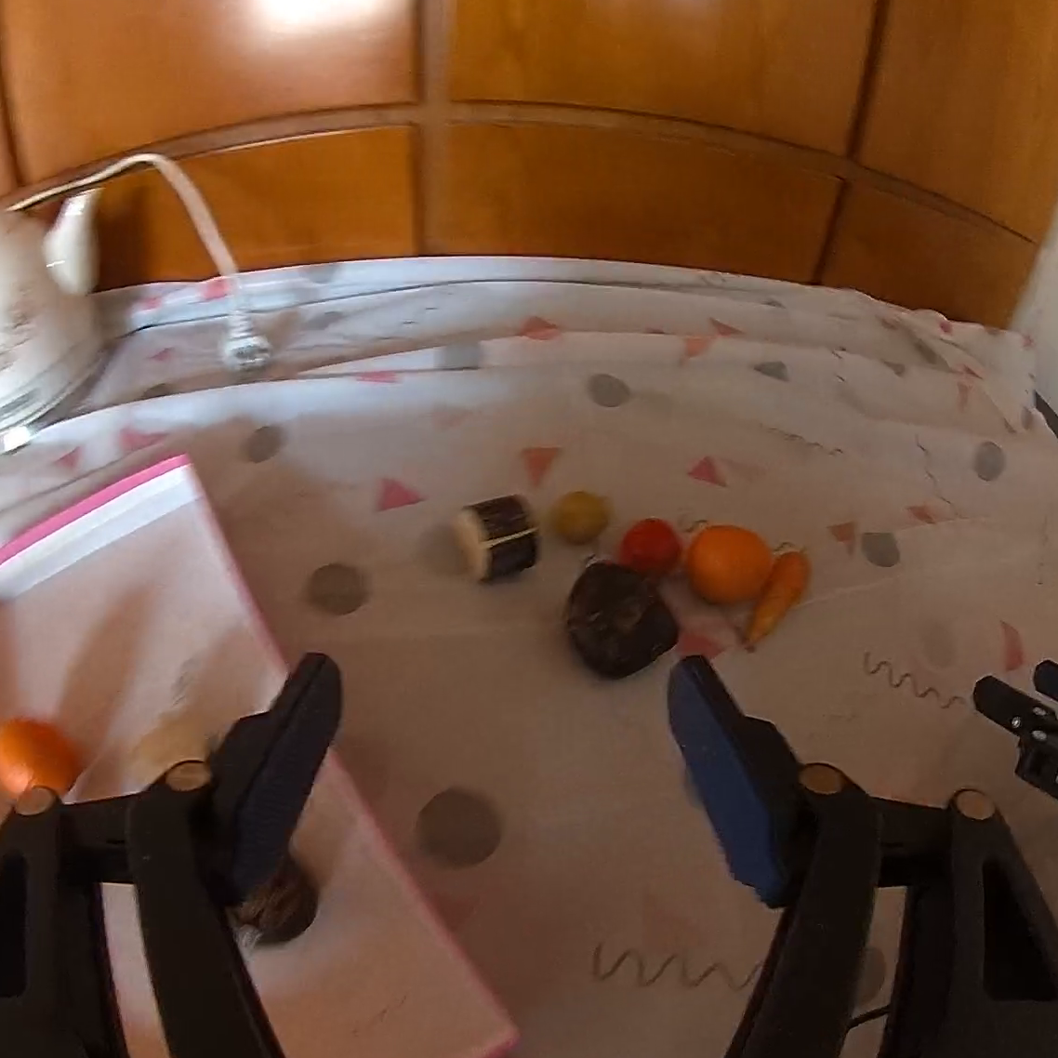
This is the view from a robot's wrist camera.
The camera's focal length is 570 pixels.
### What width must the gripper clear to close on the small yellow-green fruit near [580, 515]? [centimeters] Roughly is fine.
It's about 3 centimeters across.

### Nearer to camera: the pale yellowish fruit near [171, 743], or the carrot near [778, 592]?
The pale yellowish fruit, it seems.

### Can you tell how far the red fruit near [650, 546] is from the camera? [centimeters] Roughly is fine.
Depth: 26 centimeters.

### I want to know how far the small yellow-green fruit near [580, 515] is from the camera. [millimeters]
Roughly 277 millimeters.

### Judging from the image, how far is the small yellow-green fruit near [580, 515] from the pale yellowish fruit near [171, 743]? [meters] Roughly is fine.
The distance is about 0.21 meters.

